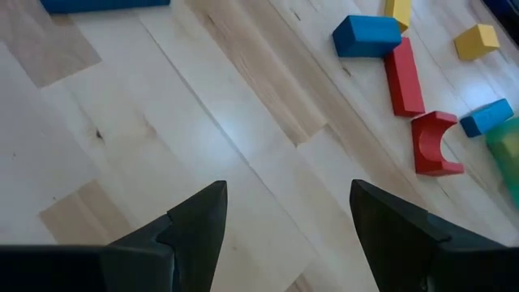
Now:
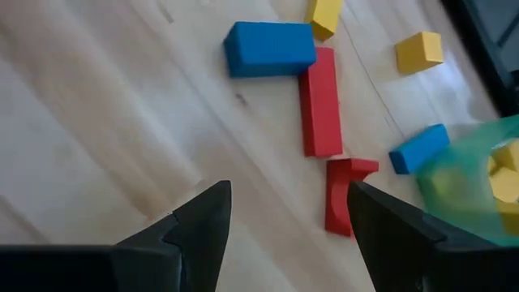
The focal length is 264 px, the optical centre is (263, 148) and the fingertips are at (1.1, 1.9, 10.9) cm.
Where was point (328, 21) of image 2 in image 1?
[402, 17]
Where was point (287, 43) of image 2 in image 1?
[382, 29]
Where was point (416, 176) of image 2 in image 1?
[486, 141]
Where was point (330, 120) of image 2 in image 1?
[413, 87]
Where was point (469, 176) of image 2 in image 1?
out of view
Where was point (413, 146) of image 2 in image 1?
[482, 114]
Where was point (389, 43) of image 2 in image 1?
[449, 39]
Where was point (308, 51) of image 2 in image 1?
[396, 34]
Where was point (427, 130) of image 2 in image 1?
[492, 103]
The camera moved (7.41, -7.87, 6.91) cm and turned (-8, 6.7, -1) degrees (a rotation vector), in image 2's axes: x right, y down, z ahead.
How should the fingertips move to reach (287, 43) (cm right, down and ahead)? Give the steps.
In image 1: (382, 29)
Lens distortion: small
Without the rotation = (382, 29) rotated by (8, -6.7, 1) degrees = (356, -10)
Disparity in x = 356 - 287 = 69 px
Pixels from centre = 356 - 263 = 93 px
Depth = (focal length × move right - pixels from centre × move ahead) / disparity = (264 × 7.41 - 93 × 6.91) / 69 = (1956.24 - 642.63) / 69 = 1313.61 / 69 = 19.0 cm
Right of the camera = (x - centre x) × depth / focal length = (287 - 263) × 19.0 / 264 = 1.7 cm
Down from the camera = (y - centre y) × depth / focal length = (43 - 148) × 19.0 / 264 = -7.6 cm
Offset = (right, down, depth) - fingertips = (1.7, -7.6, 19.0) - (1.1, 1.9, 10.9) = (0.6, -9.5, 8.1) cm
Would closing now pinch that exact spot? no
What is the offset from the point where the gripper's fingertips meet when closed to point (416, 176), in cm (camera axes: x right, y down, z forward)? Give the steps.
In image 1: (486, 141)
Lens distortion: small
Without the rotation = (486, 141) rotated by (8, -6.7, 1) degrees = (440, 109)
Disparity in y = 109 - 176 = -67 px
Pixels from centre = 109 - 148 = -39 px
Depth = (focal length × move down - pixels from centre × move ahead) / disparity = (264 × (-7.87) - (-39) × 6.91) / (-67) = (-2077.68 - (-269.49)) / (-67) = -1808.19 / (-67) = 27.0 cm
Right of the camera ≈ 15.8 cm
Down from the camera ≈ 2.9 cm
Offset = (right, down, depth) - fingertips = (15.8, 2.9, 27.0) - (1.1, 1.9, 10.9) = (14.7, 1.0, 16.1) cm
Would closing now pinch that exact spot? no
